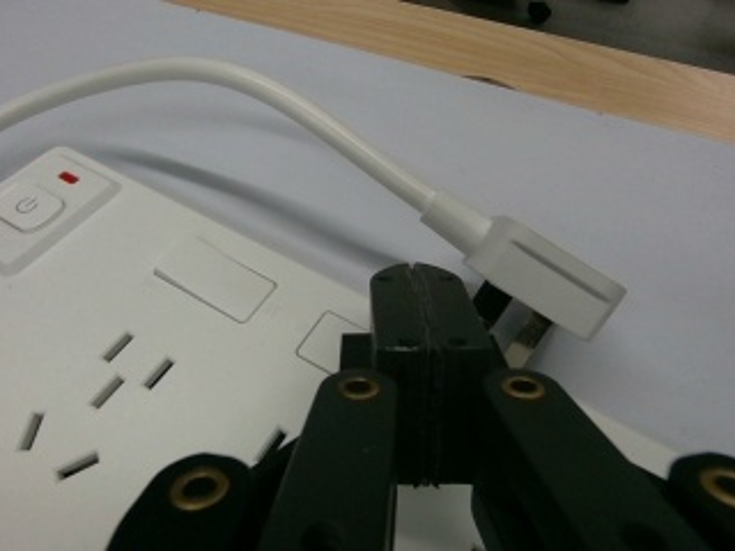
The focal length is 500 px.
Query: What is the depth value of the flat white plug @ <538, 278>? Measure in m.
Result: Around 0.119m.
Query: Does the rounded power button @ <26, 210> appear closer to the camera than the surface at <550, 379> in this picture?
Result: Nope
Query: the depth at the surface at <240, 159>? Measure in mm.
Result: Roughly 190mm.
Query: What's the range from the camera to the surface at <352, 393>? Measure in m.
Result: Looks like 0.072m.
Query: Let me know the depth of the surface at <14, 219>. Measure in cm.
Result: The surface at <14, 219> sits about 13.4cm away.
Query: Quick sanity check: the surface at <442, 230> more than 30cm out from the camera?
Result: Nope
